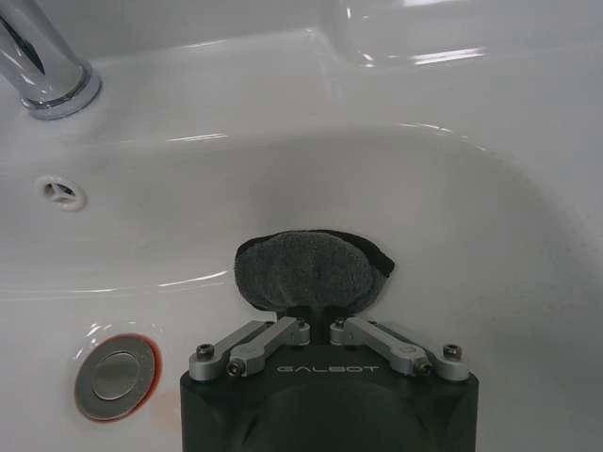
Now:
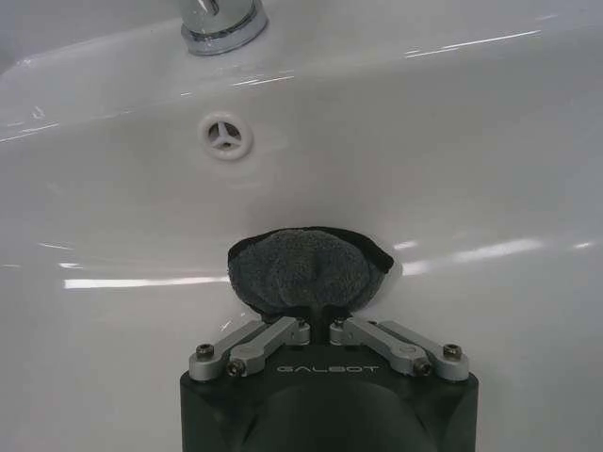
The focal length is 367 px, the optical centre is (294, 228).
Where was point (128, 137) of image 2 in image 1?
out of view
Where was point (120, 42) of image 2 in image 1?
out of view
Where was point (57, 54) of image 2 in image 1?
out of view
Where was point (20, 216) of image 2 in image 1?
out of view
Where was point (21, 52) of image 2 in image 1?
out of view
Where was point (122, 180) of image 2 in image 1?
out of view
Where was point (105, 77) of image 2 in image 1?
out of view
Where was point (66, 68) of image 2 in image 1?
out of view
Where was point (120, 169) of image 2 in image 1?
out of view
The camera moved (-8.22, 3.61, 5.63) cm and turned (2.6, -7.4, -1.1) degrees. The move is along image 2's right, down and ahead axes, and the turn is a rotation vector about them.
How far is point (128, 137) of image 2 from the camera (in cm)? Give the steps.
In image 1: out of view, so can't triangulate
Estimated depth ≈ 20.0 cm
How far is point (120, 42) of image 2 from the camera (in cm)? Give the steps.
In image 1: out of view, so can't triangulate
Estimated depth ≈ 22.3 cm
